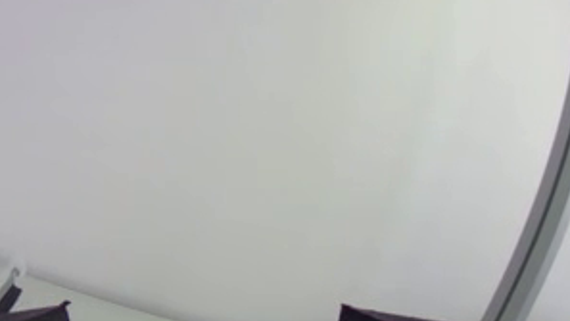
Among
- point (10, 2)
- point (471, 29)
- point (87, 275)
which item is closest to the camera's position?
point (10, 2)

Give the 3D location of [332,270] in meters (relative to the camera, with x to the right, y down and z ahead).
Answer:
(0.091, 0.197, 0.780)

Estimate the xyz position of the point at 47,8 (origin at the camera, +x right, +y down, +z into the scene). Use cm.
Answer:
(-37.5, -26.0, 60.8)

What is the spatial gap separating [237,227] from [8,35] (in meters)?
0.512

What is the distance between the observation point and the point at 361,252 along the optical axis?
2.582 feet

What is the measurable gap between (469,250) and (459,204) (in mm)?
107

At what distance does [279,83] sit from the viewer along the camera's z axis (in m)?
0.709

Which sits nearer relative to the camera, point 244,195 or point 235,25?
point 235,25

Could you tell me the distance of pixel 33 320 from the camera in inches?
2.80

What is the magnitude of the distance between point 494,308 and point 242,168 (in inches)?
19.23

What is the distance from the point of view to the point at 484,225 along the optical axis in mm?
839

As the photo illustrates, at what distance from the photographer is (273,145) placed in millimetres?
722

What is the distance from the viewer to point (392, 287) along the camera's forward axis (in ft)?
2.667

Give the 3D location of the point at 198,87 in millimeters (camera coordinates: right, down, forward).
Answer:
(-135, -118, 682)

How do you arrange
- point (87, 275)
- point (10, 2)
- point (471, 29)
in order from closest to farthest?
point (10, 2), point (87, 275), point (471, 29)

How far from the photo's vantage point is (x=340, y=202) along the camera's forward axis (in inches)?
30.00

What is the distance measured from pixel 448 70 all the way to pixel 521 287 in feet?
1.316

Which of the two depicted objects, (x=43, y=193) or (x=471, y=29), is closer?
(x=43, y=193)

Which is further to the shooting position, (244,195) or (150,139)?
(244,195)

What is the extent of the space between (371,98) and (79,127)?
0.491m

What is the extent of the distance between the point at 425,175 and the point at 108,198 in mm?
566

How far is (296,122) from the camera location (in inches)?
28.51

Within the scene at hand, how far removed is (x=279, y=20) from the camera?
693mm
